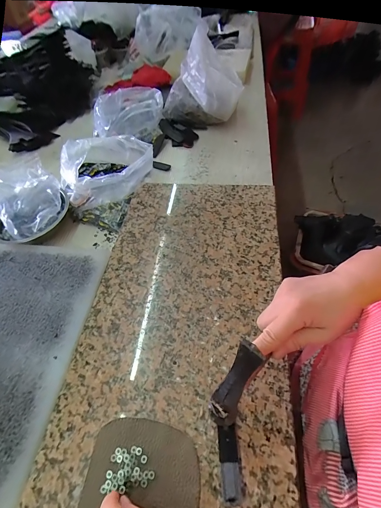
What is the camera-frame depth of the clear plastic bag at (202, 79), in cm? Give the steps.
Edges: (205, 23), (165, 118)
Physical span across the view ≈ 27.8 cm
Apparent span = √((205 − 165)² + (118 − 23)²) = 103 px
Focal length ≈ 260 px
Depth = focal length × physical span ÷ apparent span = 260 × 27.8 ÷ 103 = 70.2 cm
